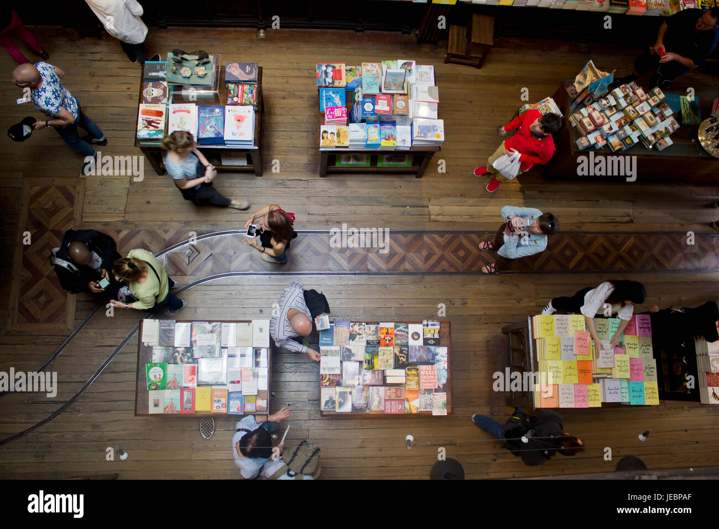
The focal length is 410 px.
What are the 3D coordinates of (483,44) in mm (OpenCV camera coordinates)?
(1891, -3349, 6293)

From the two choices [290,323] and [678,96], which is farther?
[678,96]

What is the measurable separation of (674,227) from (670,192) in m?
0.56

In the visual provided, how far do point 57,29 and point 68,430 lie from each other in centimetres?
575

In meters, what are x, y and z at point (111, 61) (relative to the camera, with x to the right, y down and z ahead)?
(-3.69, -3.01, 6.14)

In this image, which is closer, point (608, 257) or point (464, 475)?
point (464, 475)

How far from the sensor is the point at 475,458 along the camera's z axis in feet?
16.8

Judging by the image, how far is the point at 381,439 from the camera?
5109 millimetres

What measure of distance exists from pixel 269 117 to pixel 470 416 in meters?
5.06

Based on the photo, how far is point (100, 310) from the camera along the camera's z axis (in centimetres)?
525

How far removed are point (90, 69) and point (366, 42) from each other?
415 centimetres

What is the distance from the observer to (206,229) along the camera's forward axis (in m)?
5.64

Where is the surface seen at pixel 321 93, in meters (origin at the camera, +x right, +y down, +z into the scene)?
(-0.49, -2.22, 5.38)

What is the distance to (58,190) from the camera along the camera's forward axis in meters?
5.62

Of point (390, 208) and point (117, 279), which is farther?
point (390, 208)

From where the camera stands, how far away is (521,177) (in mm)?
6246

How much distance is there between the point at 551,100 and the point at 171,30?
227 inches

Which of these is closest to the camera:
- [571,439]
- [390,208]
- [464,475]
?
[571,439]

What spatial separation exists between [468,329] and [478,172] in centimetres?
232

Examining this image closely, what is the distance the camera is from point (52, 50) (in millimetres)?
6102

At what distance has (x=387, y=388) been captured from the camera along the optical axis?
4.62 m

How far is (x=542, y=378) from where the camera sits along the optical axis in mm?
4660

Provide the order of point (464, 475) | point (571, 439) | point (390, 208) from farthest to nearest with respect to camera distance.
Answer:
point (390, 208), point (464, 475), point (571, 439)
